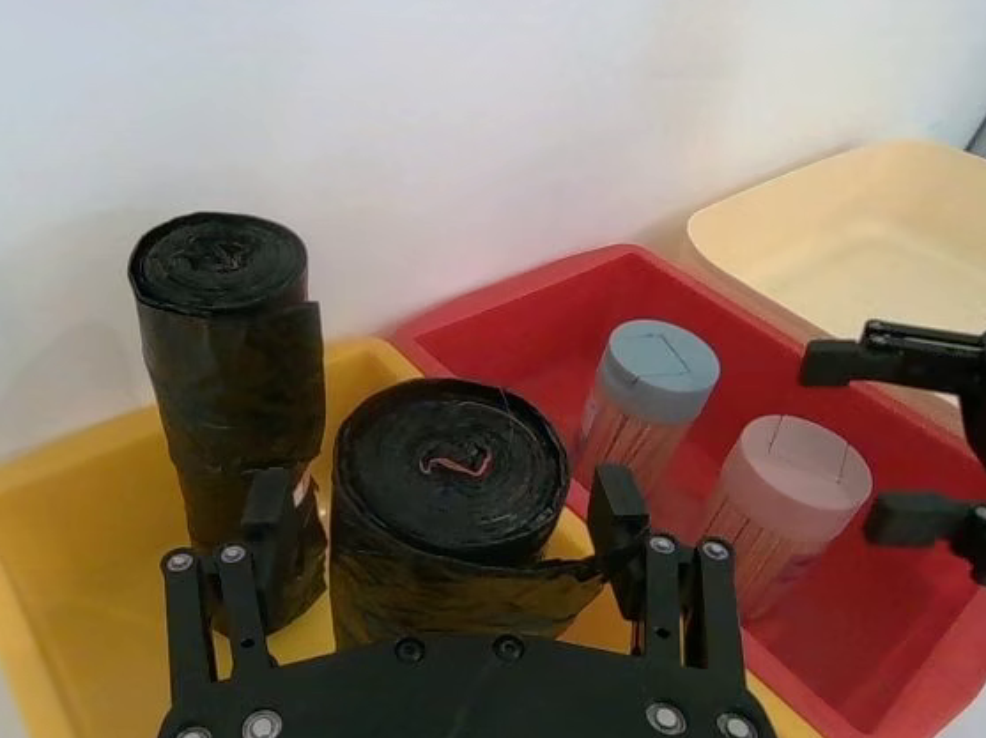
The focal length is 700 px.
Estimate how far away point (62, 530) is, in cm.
25.6
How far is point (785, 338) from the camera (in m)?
0.348
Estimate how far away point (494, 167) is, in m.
0.310
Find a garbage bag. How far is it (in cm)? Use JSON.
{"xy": [218, 280], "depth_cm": 17.0}
